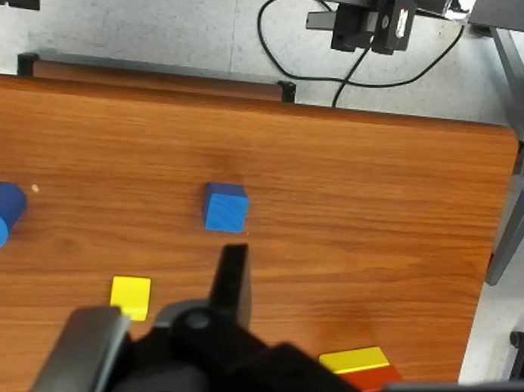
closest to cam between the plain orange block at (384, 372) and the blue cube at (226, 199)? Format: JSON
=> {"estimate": "blue cube"}
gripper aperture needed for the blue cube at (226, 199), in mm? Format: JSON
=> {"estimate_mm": 33}
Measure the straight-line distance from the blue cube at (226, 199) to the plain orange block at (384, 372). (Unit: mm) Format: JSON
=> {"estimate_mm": 227}
